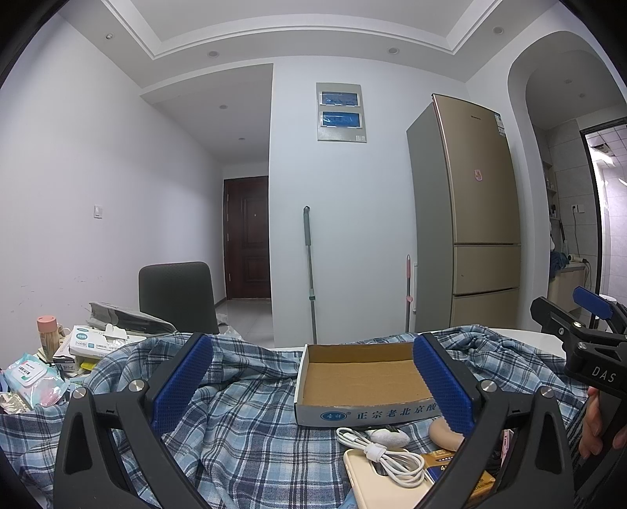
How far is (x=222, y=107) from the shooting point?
6.646ft

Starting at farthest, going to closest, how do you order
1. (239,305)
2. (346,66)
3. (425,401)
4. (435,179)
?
(239,305) > (346,66) > (435,179) > (425,401)

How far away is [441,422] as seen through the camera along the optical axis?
0.677 feet

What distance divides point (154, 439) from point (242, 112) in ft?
9.47

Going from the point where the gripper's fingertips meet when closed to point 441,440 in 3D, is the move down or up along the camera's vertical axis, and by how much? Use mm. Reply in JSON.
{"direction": "down", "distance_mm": 154}

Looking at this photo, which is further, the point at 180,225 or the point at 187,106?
the point at 180,225

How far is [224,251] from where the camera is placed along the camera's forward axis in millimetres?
4097

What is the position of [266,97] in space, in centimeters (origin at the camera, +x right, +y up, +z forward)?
(-46.7, 166.1, 193.9)

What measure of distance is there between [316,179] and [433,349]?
4.879 ft

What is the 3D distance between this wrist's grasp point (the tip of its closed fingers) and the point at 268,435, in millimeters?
216

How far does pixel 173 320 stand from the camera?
92.6 centimetres

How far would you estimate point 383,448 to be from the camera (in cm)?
18.0

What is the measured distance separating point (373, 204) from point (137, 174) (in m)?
2.01

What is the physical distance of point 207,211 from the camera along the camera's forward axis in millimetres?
3384

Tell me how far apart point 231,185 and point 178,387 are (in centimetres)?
445.3

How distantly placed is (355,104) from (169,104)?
1.82 metres

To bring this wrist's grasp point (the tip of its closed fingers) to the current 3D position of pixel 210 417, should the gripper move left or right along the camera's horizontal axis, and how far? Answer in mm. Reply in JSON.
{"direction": "left", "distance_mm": 141}

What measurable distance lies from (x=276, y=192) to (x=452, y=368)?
1500mm

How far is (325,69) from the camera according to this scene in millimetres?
1381

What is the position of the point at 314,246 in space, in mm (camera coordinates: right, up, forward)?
(9, 109, 1486)

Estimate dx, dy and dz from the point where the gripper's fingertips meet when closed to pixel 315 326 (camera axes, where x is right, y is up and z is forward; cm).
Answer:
(1.2, -35.8, 136.6)

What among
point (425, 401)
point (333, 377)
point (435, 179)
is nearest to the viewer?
point (425, 401)

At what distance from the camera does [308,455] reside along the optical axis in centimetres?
20.2

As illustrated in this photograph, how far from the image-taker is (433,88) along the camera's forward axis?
4.610 ft

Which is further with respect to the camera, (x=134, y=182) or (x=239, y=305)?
(x=239, y=305)

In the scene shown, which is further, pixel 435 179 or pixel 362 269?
pixel 362 269

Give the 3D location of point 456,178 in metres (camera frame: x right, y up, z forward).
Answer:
(0.699, 0.422, 0.974)
